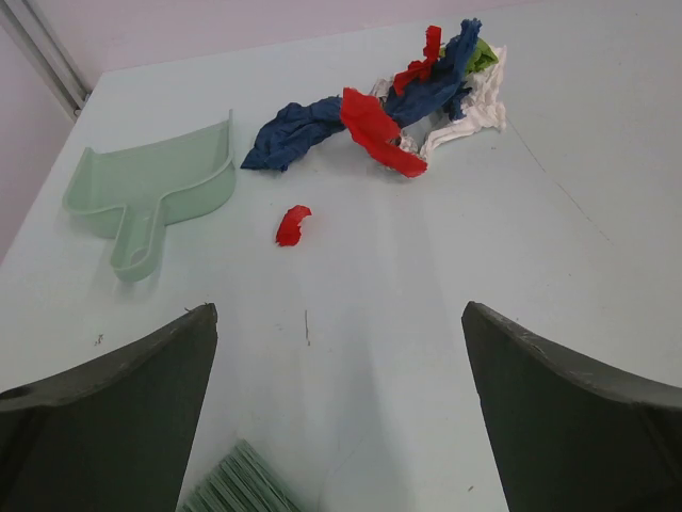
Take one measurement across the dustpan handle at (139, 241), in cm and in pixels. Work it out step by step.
Actual size ≈ 3.1 cm
Edges: (117, 236), (162, 246)
Apparent size = √((162 − 117)² + (246 − 236)²) = 46 px
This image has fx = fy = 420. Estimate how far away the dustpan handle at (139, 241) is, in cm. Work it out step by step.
Distance from the camera = focal length × actual size ÷ apparent size = 420 × 3.1 ÷ 46 = 28.3 cm
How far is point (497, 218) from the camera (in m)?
0.29
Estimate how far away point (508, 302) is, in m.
0.25
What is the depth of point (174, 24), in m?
0.47
